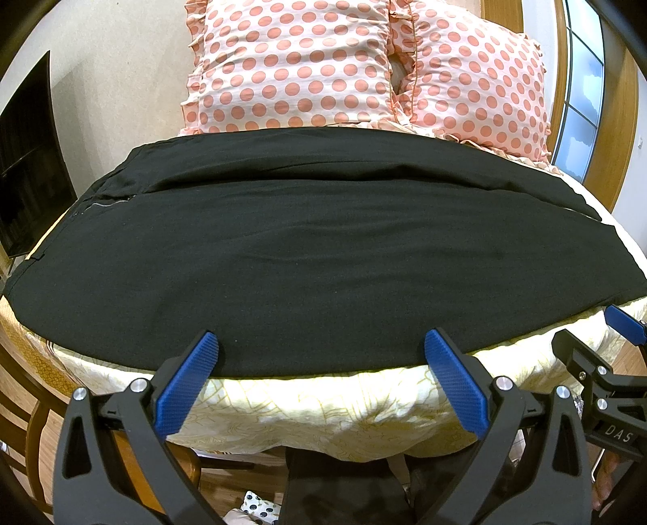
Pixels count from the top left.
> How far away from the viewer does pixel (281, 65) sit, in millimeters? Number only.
354
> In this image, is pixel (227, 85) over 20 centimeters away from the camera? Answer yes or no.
yes
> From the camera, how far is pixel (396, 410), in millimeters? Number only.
85
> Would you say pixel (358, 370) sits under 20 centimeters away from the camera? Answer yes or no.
yes
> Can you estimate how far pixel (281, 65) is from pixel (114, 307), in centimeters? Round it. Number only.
48
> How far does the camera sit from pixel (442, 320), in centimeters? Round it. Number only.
11
